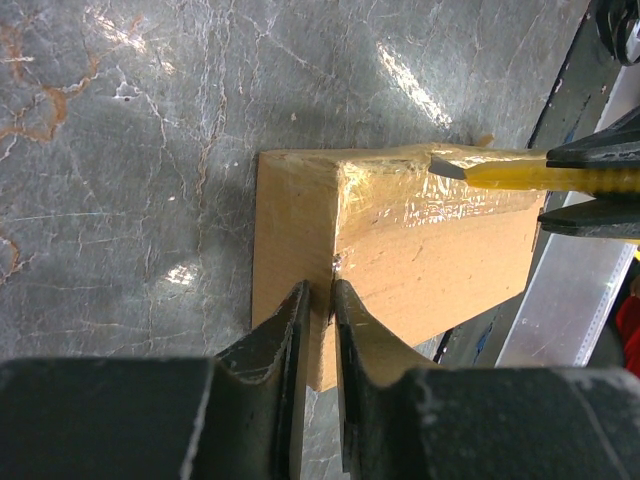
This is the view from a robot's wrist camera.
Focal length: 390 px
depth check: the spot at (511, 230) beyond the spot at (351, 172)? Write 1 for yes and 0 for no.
1
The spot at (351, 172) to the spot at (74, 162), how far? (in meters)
0.09 m
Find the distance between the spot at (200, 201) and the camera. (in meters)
0.15 m
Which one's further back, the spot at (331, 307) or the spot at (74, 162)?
the spot at (331, 307)
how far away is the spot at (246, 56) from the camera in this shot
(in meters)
0.15 m
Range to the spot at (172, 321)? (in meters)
0.16 m
